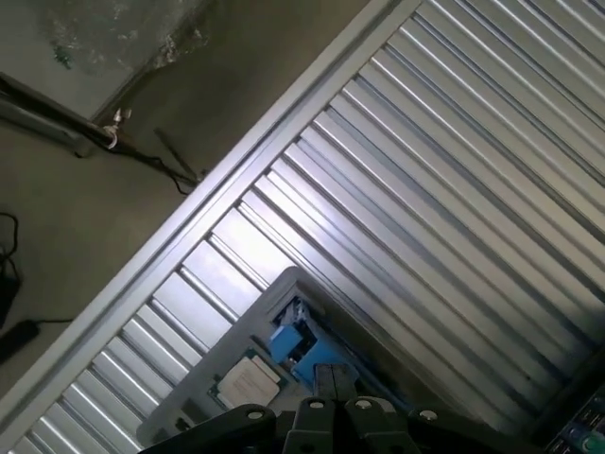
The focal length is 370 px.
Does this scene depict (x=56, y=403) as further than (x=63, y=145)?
No

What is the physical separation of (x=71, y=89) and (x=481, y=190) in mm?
1176

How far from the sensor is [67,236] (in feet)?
3.881

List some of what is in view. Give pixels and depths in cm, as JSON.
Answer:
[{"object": "disk", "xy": [298, 344], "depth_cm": 17.3}]

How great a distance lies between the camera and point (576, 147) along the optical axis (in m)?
0.334

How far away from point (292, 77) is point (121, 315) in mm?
1037

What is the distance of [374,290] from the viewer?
33.1 cm

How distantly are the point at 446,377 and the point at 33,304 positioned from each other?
1296 millimetres

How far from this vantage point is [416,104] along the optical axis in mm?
341

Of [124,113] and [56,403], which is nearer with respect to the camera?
[56,403]

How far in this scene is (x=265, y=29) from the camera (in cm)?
120.2

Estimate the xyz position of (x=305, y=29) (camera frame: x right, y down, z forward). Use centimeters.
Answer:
(1.3, -65.4, 119.9)

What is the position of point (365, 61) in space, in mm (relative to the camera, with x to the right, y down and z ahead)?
(59, -158, 343)

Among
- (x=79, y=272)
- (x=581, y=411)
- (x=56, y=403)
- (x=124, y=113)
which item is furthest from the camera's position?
(x=79, y=272)

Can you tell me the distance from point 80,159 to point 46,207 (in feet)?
0.622

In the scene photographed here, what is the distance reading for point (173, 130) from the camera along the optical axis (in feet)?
3.894

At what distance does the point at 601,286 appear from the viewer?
0.327 metres

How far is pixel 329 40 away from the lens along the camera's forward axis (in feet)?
3.922
